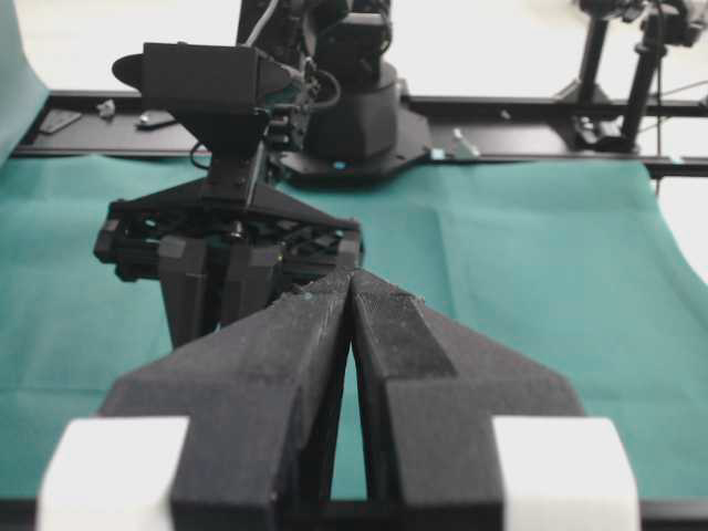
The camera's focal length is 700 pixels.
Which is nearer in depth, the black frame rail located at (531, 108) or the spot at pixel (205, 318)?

The spot at pixel (205, 318).

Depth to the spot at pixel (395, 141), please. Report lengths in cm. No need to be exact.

68 centimetres from the camera.

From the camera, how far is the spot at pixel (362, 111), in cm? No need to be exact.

I'd estimate 63 centimetres.

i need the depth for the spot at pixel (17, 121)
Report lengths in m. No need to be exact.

About 0.68 metres.

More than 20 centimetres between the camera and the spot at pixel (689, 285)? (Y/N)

Y

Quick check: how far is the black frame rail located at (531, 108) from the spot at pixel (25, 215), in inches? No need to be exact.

Just about 21 inches.

